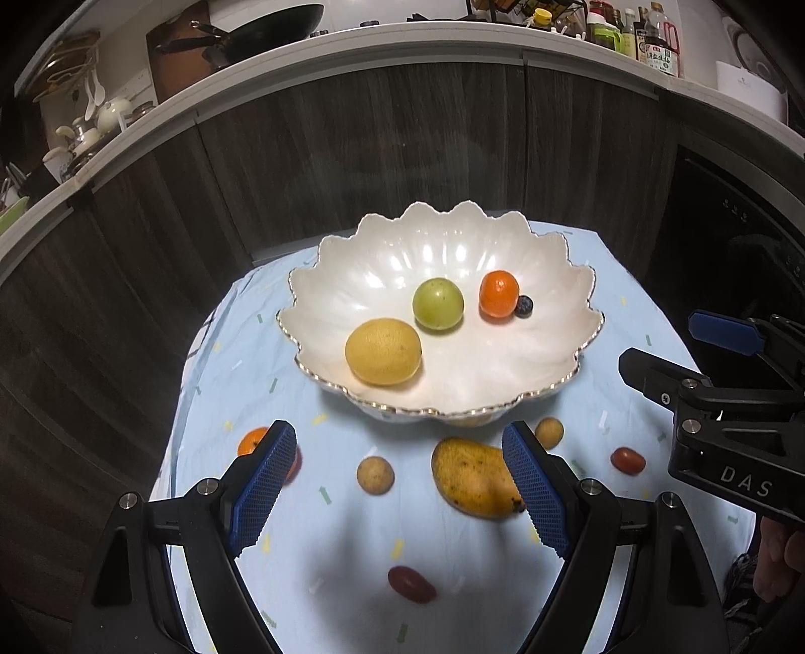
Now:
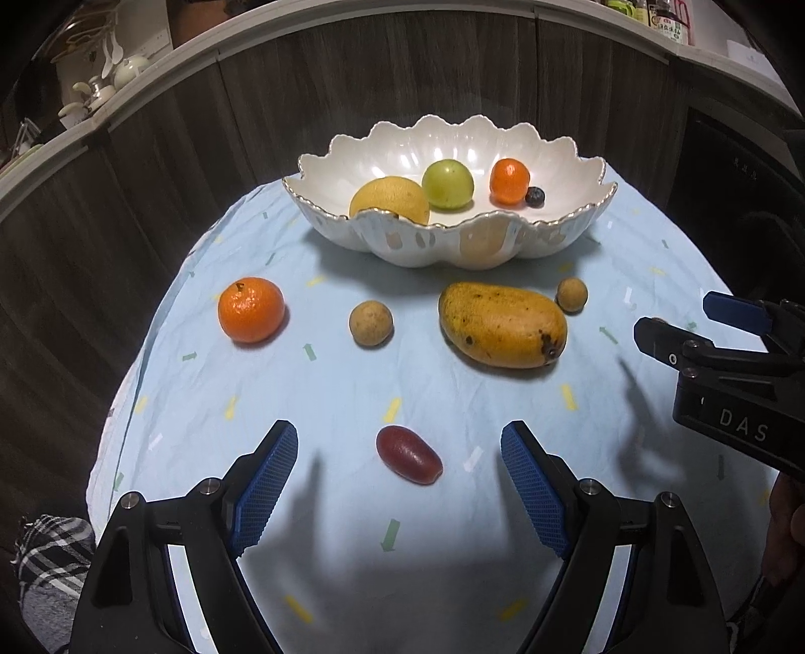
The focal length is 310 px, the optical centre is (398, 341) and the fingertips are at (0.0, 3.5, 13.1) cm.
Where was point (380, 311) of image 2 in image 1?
[383, 471]
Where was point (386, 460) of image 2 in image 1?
[395, 588]
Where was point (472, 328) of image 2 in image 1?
[458, 495]
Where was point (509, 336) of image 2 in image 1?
[488, 502]
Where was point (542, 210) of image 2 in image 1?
[530, 319]
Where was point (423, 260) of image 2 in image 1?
[418, 422]
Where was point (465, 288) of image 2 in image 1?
[453, 452]
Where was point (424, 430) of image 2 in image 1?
[422, 566]
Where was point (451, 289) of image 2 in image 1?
[442, 451]
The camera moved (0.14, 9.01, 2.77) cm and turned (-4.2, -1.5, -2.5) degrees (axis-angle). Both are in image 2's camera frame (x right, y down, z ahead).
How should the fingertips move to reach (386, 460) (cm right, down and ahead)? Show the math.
In image 1: (395, 588)
Lens distortion: too large to triangulate
Depth by eye ≈ 12.8 cm
Right of the camera ≈ -0.5 cm
Down from the camera ≈ 5.1 cm
From the fingertips = (right, down, depth) - fingertips = (-0.5, 5.1, 12.8) - (0.0, 3.5, 13.1) = (-0.5, 1.6, -0.3) cm
Between the fingers? maybe
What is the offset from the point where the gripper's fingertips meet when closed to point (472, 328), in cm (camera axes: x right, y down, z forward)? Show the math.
In image 1: (458, 495)
Lens distortion: too large to triangulate
Depth by eye ≈ 15.1 cm
Right of the camera = (x - centre x) · depth / focal length = (472 - 398) · 15.1 / 310 = 3.6 cm
Down from the camera = (y - centre y) · depth / focal length = (328 - 341) · 15.1 / 310 = -0.6 cm
From the fingertips = (right, down, depth) - fingertips = (3.6, -0.6, 15.1) - (0.0, 3.5, 13.1) = (3.6, -4.1, 2.0) cm
Between the fingers? no
